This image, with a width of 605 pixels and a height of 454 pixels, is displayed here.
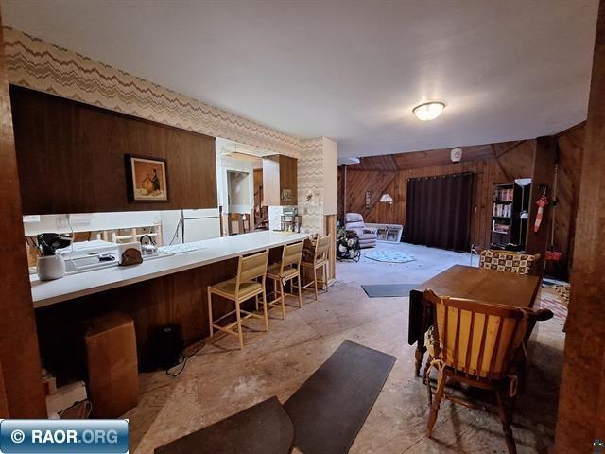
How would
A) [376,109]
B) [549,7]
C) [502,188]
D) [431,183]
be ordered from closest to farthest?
1. [549,7]
2. [376,109]
3. [502,188]
4. [431,183]

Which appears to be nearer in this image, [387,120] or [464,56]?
[464,56]

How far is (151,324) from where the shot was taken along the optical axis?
218cm

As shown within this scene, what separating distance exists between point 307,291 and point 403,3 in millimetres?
3436

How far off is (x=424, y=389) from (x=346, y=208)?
715 cm

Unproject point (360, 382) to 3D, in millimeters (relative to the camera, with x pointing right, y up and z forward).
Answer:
(461, -1234, 1931)

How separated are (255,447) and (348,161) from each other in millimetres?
6481

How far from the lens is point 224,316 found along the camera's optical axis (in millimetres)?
2836

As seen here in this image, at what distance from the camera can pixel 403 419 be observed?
1.60 m

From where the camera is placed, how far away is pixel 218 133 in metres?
2.74

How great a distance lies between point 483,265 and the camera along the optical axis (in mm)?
2879

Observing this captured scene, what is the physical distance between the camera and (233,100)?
2498 mm

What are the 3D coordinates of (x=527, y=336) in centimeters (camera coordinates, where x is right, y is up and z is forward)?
(138, -67, 150)

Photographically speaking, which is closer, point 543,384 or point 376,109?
point 543,384

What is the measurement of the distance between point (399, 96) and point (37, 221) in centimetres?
422

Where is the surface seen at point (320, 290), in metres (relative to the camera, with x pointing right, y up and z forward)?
(0.30, -1.03, 3.91)

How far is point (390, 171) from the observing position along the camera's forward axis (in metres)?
8.27

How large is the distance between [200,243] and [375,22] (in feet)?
8.99

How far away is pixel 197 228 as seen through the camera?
474 cm

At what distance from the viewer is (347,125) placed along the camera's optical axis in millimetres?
3312

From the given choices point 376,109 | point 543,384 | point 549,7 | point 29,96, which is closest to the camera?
point 549,7

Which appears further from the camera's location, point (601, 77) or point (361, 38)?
point (361, 38)

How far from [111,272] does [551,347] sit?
3.99m
